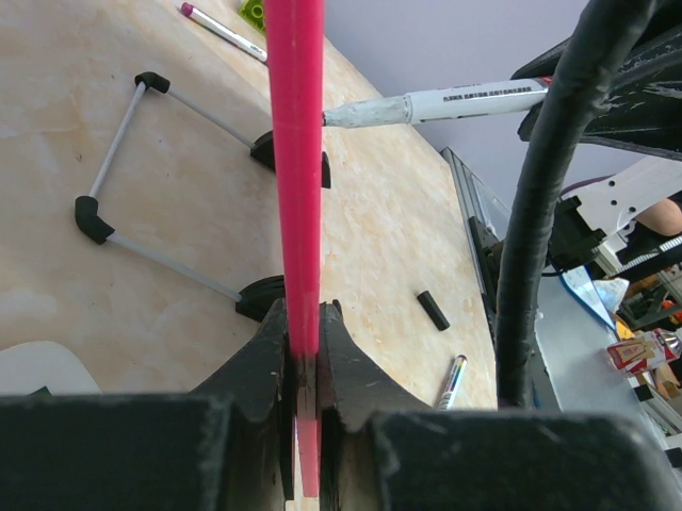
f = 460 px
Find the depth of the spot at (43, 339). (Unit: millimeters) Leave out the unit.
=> 178
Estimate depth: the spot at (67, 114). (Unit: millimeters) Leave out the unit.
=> 250
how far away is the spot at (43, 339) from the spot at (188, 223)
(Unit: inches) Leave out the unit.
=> 4.6
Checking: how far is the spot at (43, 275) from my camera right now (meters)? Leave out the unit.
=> 0.192
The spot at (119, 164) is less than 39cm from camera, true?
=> Yep
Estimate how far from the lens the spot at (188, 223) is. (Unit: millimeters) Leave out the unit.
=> 277
